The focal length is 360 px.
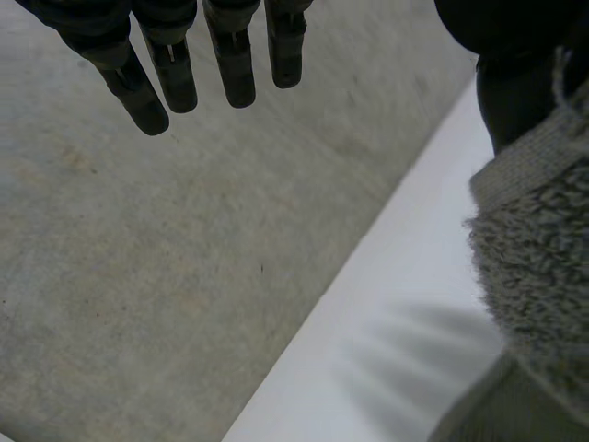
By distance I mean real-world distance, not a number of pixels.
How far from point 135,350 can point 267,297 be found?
0.634 feet

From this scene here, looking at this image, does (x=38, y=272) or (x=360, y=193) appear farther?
(x=360, y=193)

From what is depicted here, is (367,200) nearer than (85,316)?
No

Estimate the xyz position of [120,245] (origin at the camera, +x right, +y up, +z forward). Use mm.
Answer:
(-244, -30, 501)

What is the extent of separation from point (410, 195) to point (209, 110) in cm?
32.4

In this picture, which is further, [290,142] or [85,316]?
[290,142]

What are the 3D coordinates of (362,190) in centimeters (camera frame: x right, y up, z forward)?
(10.8, 5.5, 58.4)

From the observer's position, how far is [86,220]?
49.5 centimetres

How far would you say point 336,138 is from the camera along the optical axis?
584 millimetres

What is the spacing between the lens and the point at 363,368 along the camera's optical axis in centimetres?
30.0

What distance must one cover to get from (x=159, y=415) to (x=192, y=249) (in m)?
0.23

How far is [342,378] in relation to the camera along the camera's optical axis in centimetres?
31.7

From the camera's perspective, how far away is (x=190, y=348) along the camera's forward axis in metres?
0.51

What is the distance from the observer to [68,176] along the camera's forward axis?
0.49 meters

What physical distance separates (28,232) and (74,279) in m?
0.09

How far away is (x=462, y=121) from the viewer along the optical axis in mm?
537

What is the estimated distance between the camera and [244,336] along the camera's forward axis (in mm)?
523

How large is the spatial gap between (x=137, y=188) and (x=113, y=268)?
0.12 m

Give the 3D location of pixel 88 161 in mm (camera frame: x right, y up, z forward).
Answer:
(-289, 88, 503)

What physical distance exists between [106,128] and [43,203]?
0.437 ft

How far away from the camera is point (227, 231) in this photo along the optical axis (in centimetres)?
53.3
